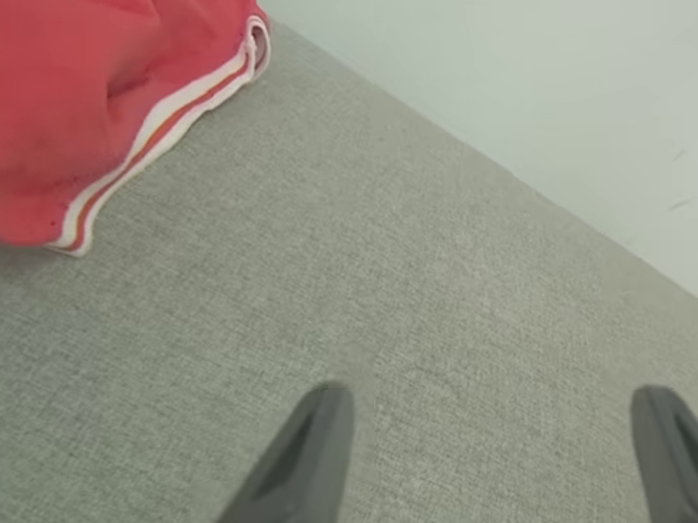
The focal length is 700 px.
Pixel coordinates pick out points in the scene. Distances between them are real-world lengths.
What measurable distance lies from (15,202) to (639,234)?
1.925 feet

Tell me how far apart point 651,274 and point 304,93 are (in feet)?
0.789

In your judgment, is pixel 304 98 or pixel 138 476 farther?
pixel 304 98

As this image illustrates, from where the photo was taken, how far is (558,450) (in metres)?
0.246

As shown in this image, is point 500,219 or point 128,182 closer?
point 128,182

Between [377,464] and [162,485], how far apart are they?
0.207 feet

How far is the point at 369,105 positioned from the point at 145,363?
244 millimetres

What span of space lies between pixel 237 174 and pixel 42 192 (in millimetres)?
96

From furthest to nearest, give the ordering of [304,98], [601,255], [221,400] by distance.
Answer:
[601,255] → [304,98] → [221,400]

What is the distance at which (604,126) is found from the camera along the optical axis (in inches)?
24.31

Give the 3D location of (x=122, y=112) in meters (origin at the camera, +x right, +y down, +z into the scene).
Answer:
(-0.070, -0.046, 0.246)

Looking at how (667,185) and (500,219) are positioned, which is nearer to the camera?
(500,219)

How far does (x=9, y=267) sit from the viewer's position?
0.691 ft

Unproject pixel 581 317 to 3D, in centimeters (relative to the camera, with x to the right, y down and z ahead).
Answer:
(11.5, 2.6, 33.1)

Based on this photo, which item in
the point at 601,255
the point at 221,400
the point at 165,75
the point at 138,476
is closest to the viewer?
the point at 138,476

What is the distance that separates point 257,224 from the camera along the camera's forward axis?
0.270 m

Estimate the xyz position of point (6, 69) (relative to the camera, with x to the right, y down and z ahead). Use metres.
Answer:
(-0.078, -0.043, 0.185)

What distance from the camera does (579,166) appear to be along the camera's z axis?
0.637 metres

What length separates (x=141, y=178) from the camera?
0.264 m

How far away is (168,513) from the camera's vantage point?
175 millimetres

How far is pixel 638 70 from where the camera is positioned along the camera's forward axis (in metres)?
0.589

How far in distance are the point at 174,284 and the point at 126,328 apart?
0.025 metres

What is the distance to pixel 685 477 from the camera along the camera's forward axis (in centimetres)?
7.7
